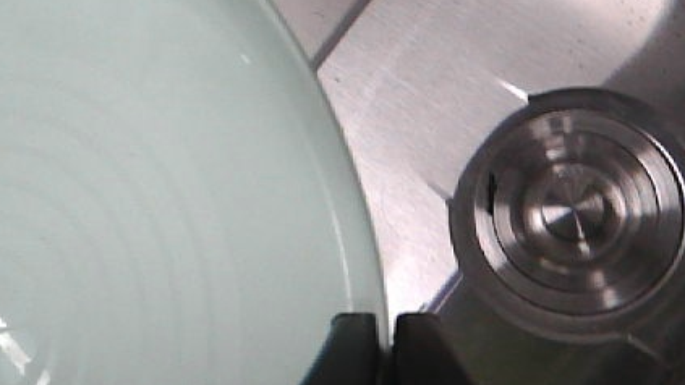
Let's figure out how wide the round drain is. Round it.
About 12 centimetres
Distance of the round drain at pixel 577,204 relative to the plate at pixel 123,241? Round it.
About 33 centimetres
